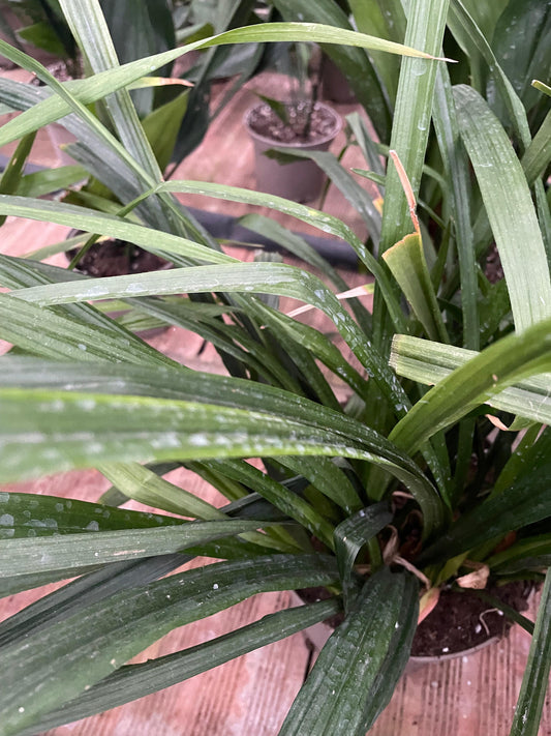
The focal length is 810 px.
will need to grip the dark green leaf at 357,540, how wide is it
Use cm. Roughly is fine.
about 2 cm
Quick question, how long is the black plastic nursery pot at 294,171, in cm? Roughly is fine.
about 13 cm
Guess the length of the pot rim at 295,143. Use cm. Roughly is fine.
about 12 cm
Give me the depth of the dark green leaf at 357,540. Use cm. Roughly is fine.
about 48 cm
